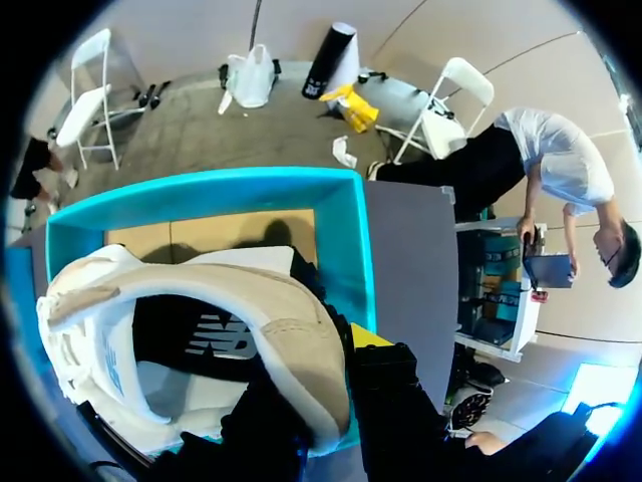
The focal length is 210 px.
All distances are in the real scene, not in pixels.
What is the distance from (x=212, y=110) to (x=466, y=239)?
1776 millimetres

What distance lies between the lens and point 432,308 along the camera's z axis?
389 mm

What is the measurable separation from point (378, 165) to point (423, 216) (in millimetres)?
981

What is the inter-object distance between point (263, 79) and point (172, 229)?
1113 millimetres

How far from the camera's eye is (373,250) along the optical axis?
1.119 feet

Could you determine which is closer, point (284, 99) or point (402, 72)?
point (284, 99)

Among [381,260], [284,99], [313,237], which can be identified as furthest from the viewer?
[284,99]

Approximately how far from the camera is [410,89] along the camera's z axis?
1.475 meters

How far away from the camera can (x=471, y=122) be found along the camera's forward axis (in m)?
1.326

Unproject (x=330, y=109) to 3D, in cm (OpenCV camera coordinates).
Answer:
(-3.1, -87.8, 115.0)

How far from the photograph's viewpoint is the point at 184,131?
0.838m

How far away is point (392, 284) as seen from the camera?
1.161ft

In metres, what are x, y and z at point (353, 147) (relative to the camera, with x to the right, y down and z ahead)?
(0.112, -0.618, 1.202)

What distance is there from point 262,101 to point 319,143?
447 millimetres

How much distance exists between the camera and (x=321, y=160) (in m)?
1.121

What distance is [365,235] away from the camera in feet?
0.572

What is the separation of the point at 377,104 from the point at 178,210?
1.630 metres

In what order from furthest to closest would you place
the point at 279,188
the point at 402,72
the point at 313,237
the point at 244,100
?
1. the point at 402,72
2. the point at 244,100
3. the point at 313,237
4. the point at 279,188

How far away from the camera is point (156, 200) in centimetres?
13.9

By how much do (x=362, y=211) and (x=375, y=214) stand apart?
180 mm

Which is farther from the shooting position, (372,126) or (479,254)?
(372,126)

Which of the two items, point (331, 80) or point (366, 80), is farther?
point (366, 80)

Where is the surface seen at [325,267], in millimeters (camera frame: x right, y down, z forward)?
(-13, 27, 272)
